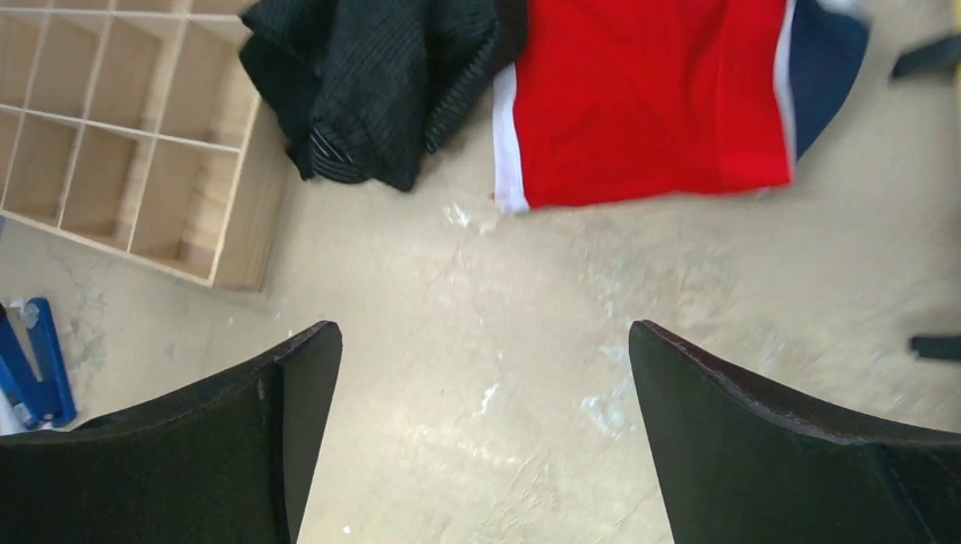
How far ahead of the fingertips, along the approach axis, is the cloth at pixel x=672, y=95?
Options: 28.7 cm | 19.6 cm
19.6 cm

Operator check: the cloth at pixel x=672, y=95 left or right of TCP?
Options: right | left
right

